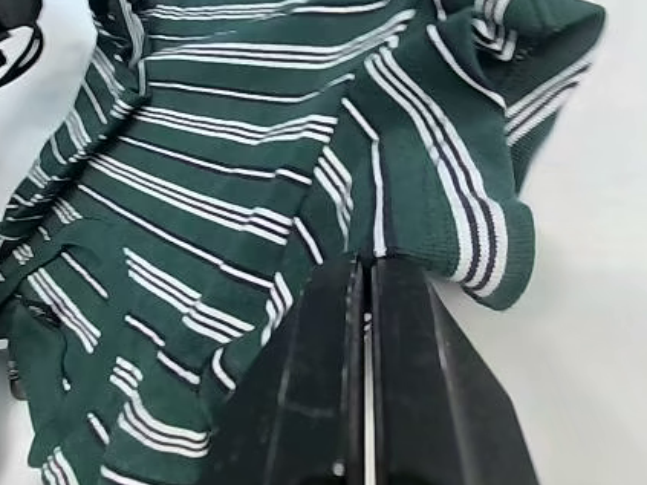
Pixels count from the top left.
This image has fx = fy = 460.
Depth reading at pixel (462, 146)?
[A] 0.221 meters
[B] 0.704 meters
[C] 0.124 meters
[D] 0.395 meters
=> C
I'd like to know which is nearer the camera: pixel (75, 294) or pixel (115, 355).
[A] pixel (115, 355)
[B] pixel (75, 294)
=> A
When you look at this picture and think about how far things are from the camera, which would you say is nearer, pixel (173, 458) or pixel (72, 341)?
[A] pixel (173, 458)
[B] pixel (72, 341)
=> A
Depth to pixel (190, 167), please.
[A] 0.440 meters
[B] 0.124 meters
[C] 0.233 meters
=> C
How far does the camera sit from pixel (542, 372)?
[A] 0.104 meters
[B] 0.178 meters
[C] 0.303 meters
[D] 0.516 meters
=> A
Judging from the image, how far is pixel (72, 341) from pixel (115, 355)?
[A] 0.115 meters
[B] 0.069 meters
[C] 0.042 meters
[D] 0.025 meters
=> C
